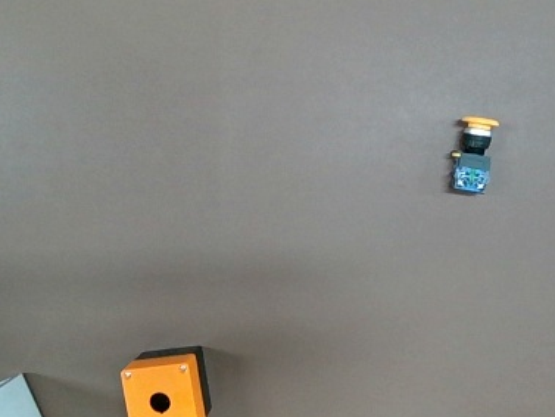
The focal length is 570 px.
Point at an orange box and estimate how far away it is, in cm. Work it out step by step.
Location: (167, 391)
Edges: (125, 399), (208, 387)
Apparent size = sqrt((208 - 125)^2 + (399 - 387)^2) = 84 px
Physical size: about 8.7 cm
Depth = focal length * physical size / apparent size = 570 * 8.7 / 84 = 59.0 cm
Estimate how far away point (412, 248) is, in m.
0.632
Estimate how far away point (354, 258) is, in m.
0.635
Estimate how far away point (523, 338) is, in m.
0.643
